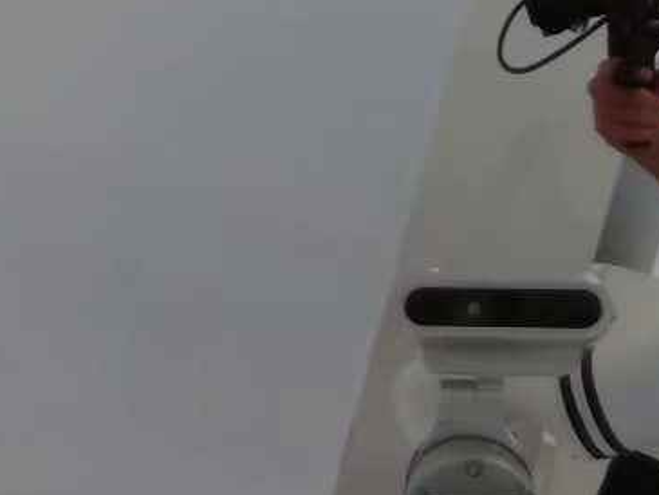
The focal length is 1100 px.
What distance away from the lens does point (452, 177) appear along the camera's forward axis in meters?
1.561

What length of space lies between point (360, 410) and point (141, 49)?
33.2 cm

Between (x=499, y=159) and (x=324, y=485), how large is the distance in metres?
0.783

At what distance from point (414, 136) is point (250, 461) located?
0.286 meters

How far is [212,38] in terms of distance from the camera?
2.757 feet

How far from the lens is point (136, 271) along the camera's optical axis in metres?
0.850

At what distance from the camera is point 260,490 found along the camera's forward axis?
2.847 feet

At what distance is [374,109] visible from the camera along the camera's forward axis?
33.36 inches

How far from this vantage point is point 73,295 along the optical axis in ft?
2.790

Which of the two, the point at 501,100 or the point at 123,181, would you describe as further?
the point at 501,100

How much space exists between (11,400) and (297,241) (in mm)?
260

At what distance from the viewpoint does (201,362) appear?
857 millimetres

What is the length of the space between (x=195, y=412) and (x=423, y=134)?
280mm

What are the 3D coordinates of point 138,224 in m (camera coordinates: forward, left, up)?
(0.846, 0.148, 0.018)

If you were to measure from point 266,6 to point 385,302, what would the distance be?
9.58 inches

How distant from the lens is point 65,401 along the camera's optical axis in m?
0.858

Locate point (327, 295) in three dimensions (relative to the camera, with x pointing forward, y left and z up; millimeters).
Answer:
(854, 1, -37)

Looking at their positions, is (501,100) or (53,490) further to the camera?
(501,100)

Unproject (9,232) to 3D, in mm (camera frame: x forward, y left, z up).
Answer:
(843, 247, 12)

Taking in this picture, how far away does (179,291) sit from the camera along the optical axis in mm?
852

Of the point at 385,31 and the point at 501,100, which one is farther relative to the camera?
the point at 501,100
